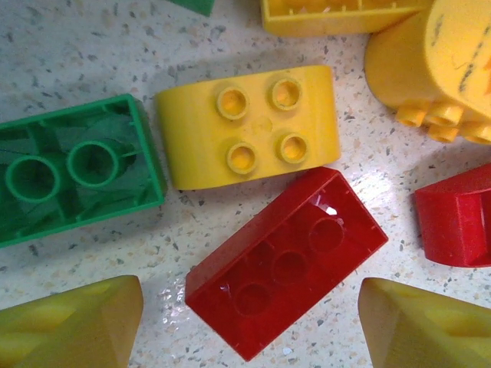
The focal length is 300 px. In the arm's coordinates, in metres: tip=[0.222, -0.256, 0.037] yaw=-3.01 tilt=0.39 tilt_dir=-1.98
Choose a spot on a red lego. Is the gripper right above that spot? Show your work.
Red lego: at (308, 241)
Where the gripper would land: (246, 286)
Offset right in the image ≈ 0.021 m
Offset up in the image ≈ 0.014 m
Image right, in the arm's axes = (cos(yaw), sin(yaw)) = (cos(-3.01), sin(-3.01)) = (-0.991, -0.131)
Image up, in the arm's axes = (-sin(yaw), cos(yaw)) = (0.131, -0.991)
Move = offset right * image right + offset up * image up = 0.021 * (-0.991, -0.131) + 0.014 * (0.131, -0.991) = (-0.019, -0.017) m
Goal = tip + move = (0.222, -0.256) + (-0.019, -0.017) = (0.203, -0.273) m
Distance to move = sqrt((-0.019)^2 + (-0.017)^2) = 0.025 m
Lined up (within 0.02 m)? 0.025 >= 0.02, so no
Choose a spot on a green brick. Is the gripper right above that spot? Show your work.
Green brick: at (80, 165)
Where the gripper would land: (246, 286)
Offset right in the image ≈ -0.047 m
Offset up in the image ≈ 0.041 m
Image right, in the arm's axes = (cos(yaw), sin(yaw)) = (cos(-3.01), sin(-3.01)) = (-0.991, -0.131)
Image up, in the arm's axes = (-sin(yaw), cos(yaw)) = (0.131, -0.991)
Move = offset right * image right + offset up * image up = -0.047 * (-0.991, -0.131) + 0.041 * (0.131, -0.991) = (0.052, -0.034) m
Goal = tip + move = (0.222, -0.256) + (0.052, -0.034) = (0.274, -0.290) m
Distance to move = sqrt(0.052^2 + (-0.034)^2) = 0.062 m
Lined up (within 0.02 m)? 0.062 >= 0.02, so no
